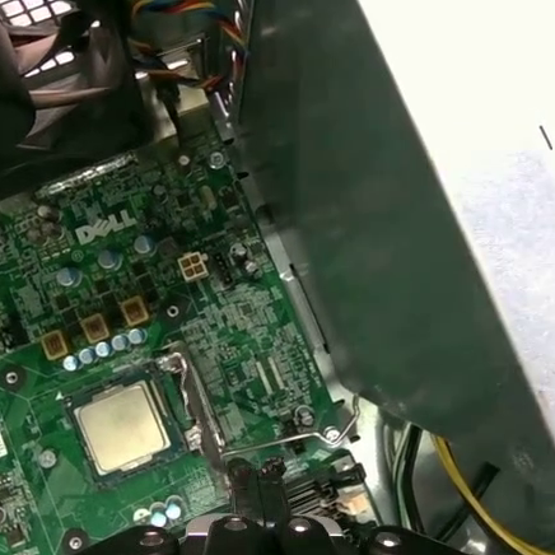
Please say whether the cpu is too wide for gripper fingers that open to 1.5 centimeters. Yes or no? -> yes
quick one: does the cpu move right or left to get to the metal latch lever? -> right
